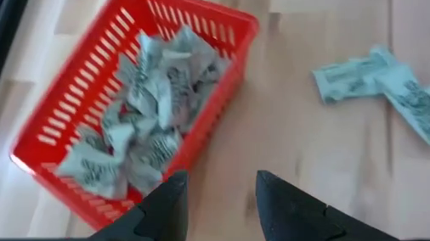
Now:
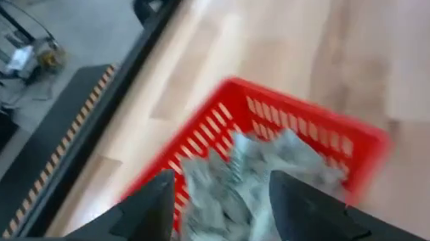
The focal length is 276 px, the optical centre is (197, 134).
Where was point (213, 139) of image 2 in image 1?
[120, 45]
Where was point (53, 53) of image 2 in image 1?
out of view
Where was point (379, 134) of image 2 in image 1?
[251, 18]
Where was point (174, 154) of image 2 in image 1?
[83, 62]
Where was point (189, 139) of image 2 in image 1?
[95, 46]
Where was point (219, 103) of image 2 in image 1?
[121, 8]
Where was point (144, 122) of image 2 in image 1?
[50, 39]
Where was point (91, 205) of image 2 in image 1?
[11, 129]
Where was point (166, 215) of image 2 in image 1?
on the gripper
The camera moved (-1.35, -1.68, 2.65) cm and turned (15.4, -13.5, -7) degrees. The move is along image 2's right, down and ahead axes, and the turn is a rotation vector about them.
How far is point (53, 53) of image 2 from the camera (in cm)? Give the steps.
Same point in image 1: out of view, so can't triangulate
Depth ≈ 255.7 cm
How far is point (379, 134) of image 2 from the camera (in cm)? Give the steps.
Same point in image 1: (251, 18)
Lens distortion: small
Corrected for the turn = (251, 18) rotated by (-15.4, 13.5, 7) degrees = (327, 104)
Parallax in x = 327 - 379 = -52 px
Pixels from centre = 327 - 197 = 130 px
Depth = (focal length × move right - pixels from centre × move ahead) / parallax = (276 × (-1.35) - 130 × 2.65) / (-52) = (-372.6 - 344.5) / (-52) = -717.1 / (-52) = 13.8 cm
